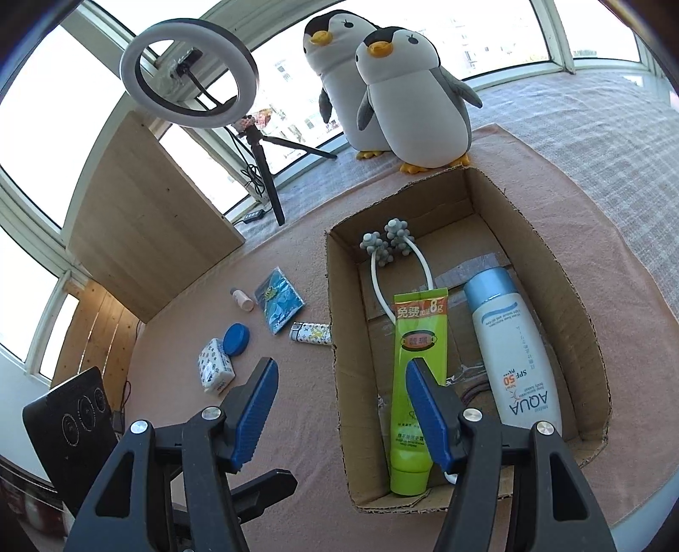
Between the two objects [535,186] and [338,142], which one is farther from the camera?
[338,142]

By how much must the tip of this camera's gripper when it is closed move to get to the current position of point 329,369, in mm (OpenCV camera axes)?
(-13, 40, 135)

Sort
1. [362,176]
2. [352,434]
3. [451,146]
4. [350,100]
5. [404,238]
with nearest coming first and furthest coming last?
1. [352,434]
2. [404,238]
3. [451,146]
4. [350,100]
5. [362,176]

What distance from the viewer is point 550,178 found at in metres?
0.217

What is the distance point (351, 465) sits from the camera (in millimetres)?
144

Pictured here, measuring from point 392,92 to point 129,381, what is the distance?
98.4 cm

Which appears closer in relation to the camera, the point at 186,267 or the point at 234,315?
the point at 234,315

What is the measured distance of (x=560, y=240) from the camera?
0.609ft

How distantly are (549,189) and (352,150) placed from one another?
397 millimetres

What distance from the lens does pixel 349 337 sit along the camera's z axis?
22.0 cm

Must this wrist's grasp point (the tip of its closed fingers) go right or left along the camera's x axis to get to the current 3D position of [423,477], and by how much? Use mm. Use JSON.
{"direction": "right", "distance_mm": 56}

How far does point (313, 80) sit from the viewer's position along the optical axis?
1.327ft

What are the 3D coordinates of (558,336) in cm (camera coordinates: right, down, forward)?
(16.0, 3.1, 14.1)

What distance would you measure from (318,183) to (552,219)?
0.420 meters

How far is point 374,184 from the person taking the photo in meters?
0.383

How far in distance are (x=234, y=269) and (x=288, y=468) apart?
386mm

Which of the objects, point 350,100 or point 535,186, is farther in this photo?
point 350,100

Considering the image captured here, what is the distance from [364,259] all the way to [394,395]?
0.542 feet

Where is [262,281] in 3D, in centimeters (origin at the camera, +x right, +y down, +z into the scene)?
(-12.8, -2.2, 41.3)

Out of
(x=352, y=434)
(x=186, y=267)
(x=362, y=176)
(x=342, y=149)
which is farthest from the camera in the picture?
(x=186, y=267)

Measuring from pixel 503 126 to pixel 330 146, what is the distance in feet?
1.201

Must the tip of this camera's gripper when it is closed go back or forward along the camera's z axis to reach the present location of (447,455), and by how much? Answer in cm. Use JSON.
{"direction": "back", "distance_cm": 6.8}

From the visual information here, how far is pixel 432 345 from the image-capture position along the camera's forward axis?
17.5 cm

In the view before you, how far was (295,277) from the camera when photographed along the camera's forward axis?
37.1cm

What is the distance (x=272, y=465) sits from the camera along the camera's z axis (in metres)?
0.236

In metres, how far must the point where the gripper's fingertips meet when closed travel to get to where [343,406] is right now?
0.058

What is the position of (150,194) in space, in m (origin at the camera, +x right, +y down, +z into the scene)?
(-0.413, -0.218, 0.428)
